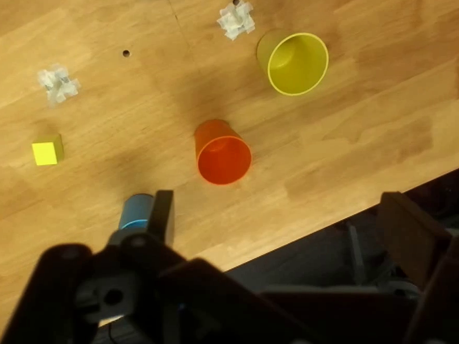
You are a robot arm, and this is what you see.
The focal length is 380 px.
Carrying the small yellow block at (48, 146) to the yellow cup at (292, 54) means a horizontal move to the right in the frame.
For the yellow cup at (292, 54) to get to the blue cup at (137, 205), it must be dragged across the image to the left.
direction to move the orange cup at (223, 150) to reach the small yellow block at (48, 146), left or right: left
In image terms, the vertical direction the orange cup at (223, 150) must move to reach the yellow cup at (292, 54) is up.
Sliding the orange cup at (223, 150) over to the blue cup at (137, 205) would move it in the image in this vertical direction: down.
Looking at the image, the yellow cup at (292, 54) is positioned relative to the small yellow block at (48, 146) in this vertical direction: up.
